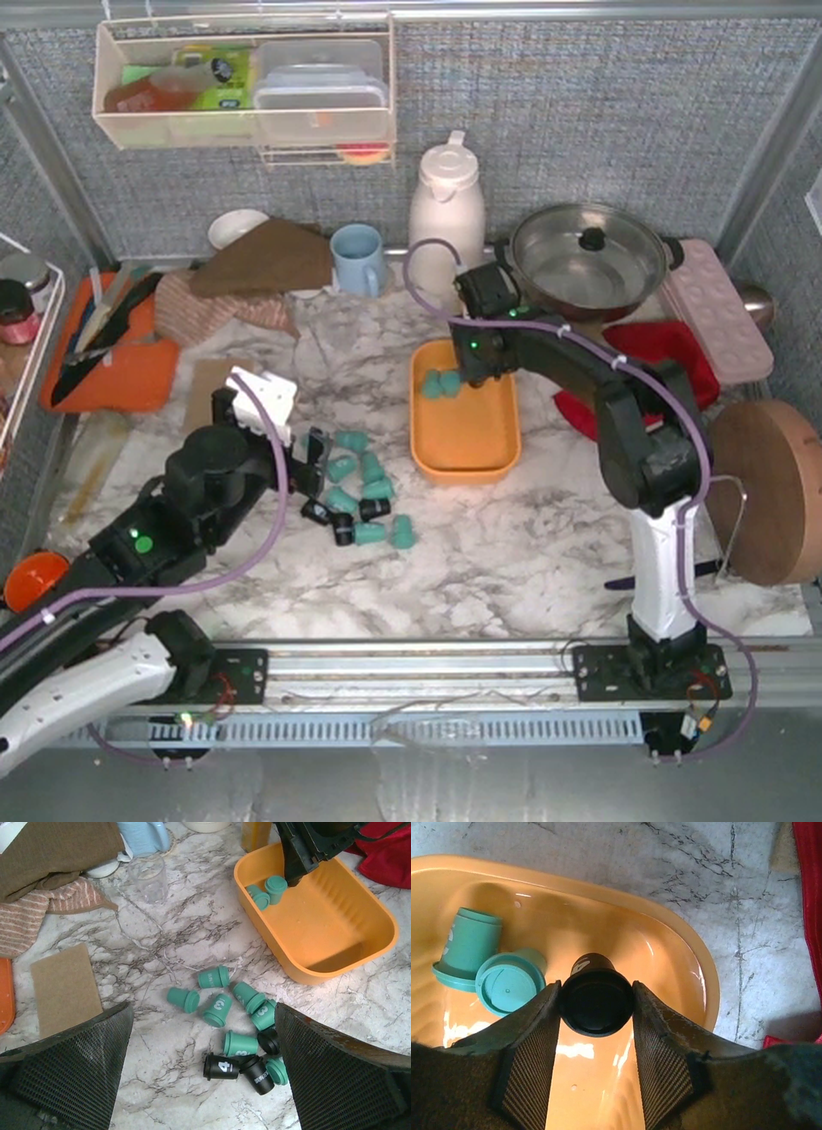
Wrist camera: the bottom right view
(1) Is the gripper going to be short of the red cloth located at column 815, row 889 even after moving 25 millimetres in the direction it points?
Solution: Yes
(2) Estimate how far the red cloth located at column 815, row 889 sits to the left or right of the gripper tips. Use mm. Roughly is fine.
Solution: 132 millimetres right
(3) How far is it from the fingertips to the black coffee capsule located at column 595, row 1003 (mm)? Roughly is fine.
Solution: 18 millimetres
